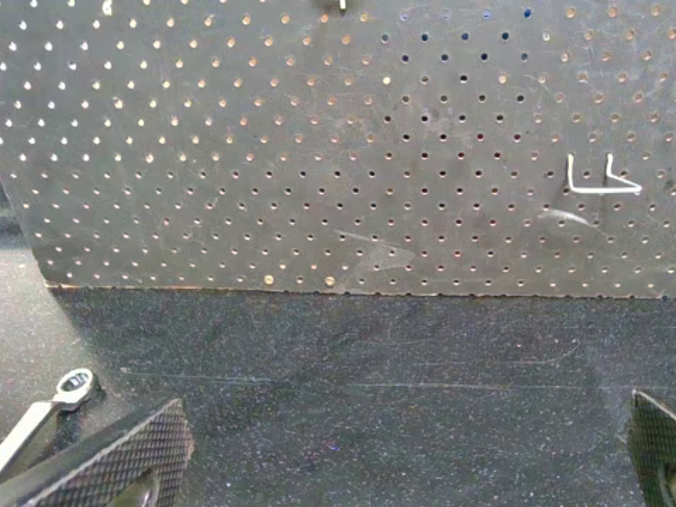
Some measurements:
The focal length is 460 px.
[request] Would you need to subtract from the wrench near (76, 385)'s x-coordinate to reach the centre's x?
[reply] no
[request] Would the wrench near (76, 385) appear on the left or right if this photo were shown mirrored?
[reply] right
